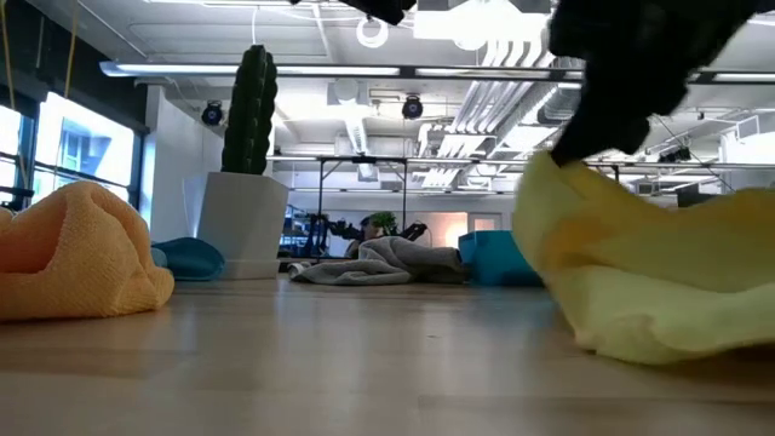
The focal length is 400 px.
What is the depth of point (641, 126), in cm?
28.7
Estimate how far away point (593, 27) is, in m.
0.294
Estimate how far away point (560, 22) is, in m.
0.305
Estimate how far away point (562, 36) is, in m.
0.319
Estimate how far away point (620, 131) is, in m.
0.277
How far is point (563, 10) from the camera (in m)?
0.295
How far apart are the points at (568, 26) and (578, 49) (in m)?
0.028
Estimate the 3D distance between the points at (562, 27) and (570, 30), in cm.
0.7
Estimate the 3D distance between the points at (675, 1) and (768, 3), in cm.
17.6
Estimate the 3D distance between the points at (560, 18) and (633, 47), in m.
0.070
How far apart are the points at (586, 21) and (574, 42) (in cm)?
2.8
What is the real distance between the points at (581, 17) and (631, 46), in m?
0.046
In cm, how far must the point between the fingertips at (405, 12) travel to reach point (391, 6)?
1.6
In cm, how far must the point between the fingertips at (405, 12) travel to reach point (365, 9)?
3.2
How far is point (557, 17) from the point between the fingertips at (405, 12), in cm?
11.6
